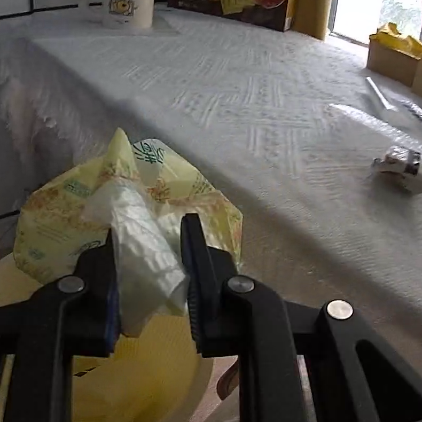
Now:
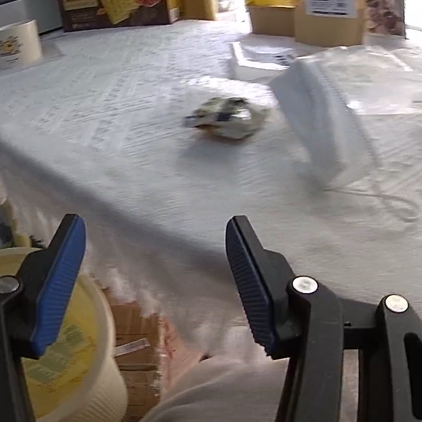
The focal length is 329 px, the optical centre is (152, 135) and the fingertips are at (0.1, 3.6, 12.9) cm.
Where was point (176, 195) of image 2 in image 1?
[378, 244]
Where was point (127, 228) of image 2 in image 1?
[332, 271]
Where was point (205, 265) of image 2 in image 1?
[404, 320]
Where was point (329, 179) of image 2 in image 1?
out of view
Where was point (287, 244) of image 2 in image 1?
out of view
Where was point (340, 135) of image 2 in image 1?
out of view
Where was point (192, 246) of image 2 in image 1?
[399, 301]
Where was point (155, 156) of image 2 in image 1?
[341, 190]
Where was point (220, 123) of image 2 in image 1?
[407, 175]
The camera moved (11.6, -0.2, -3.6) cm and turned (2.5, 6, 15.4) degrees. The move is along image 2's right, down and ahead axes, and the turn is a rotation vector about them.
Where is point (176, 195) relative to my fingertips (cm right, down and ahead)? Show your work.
In image 1: (378, 244)
Lens distortion: too large to triangulate
Depth by eye ≈ 20.2 cm
Right of the camera = (x - centre x) · depth / focal length = (176 - 152) · 20.2 / 329 = 1.5 cm
Down from the camera = (y - centre y) · depth / focal length = (195 - 135) · 20.2 / 329 = 3.7 cm
Offset = (right, down, depth) - fingertips = (1.5, 3.7, 20.2) - (0.1, 3.6, 12.9) = (1.4, 0.1, 7.3) cm
Between the fingers? no
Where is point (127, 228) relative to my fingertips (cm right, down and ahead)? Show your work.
In image 1: (332, 271)
Lens distortion: too large to triangulate
Depth by eye ≈ 19.5 cm
Right of the camera ≈ -1.5 cm
Down from the camera ≈ 5.7 cm
Offset = (right, down, depth) - fingertips = (-1.5, 5.7, 19.5) - (0.1, 3.6, 12.9) = (-1.6, 2.1, 6.6) cm
Between the fingers? no
